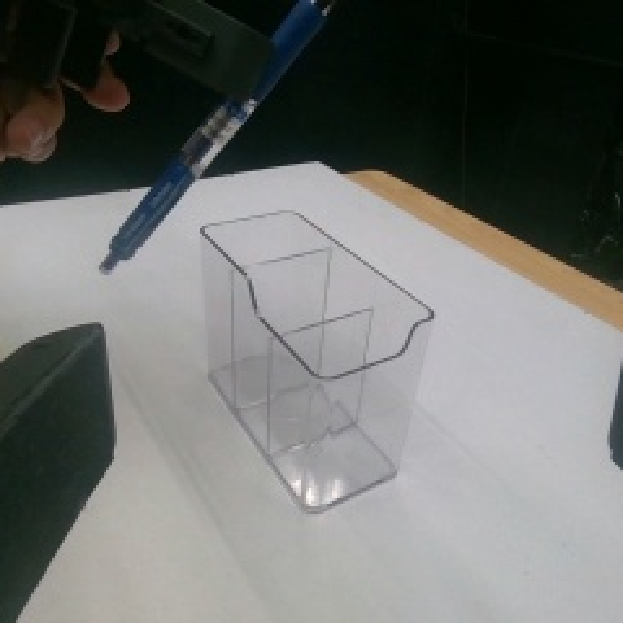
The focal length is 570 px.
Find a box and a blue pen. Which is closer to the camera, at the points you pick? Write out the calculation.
Box: pixel (320, 330), depth ≈ 27.4 cm
Blue pen: pixel (299, 27), depth ≈ 19.7 cm
Depths: 19.7 < 27.4
Closer: blue pen
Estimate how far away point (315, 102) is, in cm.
122.6
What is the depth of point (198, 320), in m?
0.416
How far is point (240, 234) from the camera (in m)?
0.321
